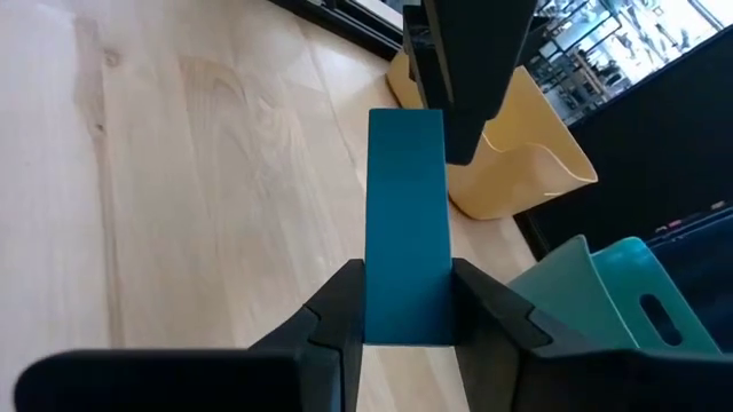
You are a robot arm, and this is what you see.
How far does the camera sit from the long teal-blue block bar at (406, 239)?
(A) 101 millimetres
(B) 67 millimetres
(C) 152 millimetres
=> (A) 101 millimetres
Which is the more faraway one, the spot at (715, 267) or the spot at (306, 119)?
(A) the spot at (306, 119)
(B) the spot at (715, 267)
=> (B) the spot at (715, 267)
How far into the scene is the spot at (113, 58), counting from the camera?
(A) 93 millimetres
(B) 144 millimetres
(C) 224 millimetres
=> (C) 224 millimetres
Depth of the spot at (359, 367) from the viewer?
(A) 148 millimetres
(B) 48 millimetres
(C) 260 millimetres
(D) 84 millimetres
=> (D) 84 millimetres
